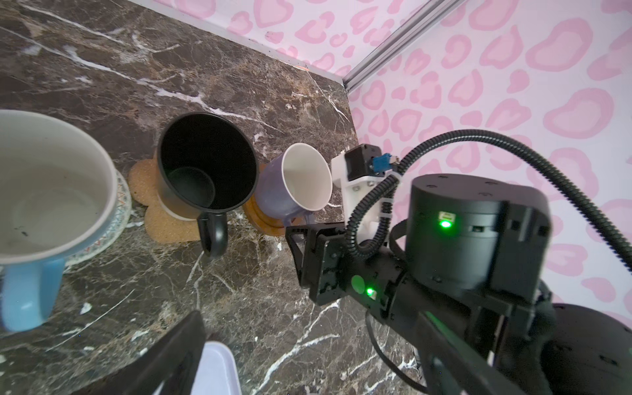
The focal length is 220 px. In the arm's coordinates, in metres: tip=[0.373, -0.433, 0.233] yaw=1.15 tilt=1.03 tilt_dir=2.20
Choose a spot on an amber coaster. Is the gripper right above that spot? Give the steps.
Amber coaster: at (265, 224)
Where the gripper would land: (180, 304)
Error right in the picture ~ 0.092 m
Error up in the picture ~ 0.099 m
Picture right, in the arm's axes = (cos(yaw), sin(yaw)) = (cos(1.15), sin(1.15)) = (0.408, 0.913)
Picture up, in the arm's axes = (-sin(yaw), cos(yaw)) = (-0.913, 0.408)
Move = error right * picture right + error up * picture up = 0.092 * (0.408, 0.913) + 0.099 * (-0.913, 0.408) = (-0.053, 0.124) m
New position = tip + move = (0.373, -0.433) + (-0.053, 0.124) = (0.320, -0.309) m
Length of the move = sqrt((-0.053)**2 + 0.124**2) = 0.135 m
Lined up (within 0.02 m)? 0.135 >= 0.02, so no
